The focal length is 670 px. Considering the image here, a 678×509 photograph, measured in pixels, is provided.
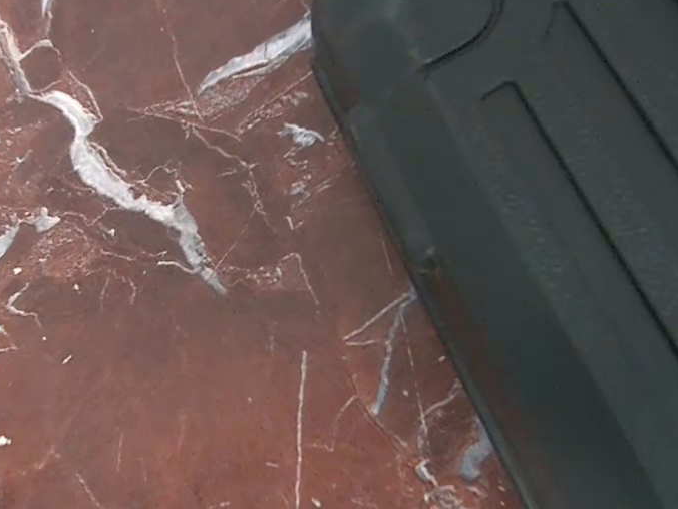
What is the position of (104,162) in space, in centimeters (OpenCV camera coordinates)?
(-9.2, -3.4, 25.2)

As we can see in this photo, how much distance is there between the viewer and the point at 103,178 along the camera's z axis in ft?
0.82

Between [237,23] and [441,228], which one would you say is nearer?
[441,228]

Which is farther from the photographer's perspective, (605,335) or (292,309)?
(292,309)

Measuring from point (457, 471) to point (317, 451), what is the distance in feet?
0.14

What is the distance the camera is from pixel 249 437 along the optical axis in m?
0.22

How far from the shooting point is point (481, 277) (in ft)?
0.49

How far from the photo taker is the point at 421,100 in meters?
0.16

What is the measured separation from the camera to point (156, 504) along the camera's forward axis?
224mm

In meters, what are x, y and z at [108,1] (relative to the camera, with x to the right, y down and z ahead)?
(-0.097, -0.099, 0.266)

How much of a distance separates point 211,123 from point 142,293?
6.4 cm

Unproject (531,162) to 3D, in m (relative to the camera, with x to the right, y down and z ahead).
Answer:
(0.038, -0.018, 0.150)

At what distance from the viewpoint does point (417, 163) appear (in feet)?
0.51

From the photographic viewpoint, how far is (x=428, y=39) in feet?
0.51

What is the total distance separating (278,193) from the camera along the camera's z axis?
23.9 cm

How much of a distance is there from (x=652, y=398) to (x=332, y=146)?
131mm

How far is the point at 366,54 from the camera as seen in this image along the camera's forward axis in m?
0.16

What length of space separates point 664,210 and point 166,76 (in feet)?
0.59

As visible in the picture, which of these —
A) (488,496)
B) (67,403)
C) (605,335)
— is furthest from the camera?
(67,403)

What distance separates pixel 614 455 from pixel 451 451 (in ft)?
0.26

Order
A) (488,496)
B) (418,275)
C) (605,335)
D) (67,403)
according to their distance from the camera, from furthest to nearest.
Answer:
(67,403), (488,496), (418,275), (605,335)

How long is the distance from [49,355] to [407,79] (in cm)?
16.6

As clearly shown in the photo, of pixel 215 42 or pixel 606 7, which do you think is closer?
pixel 606 7
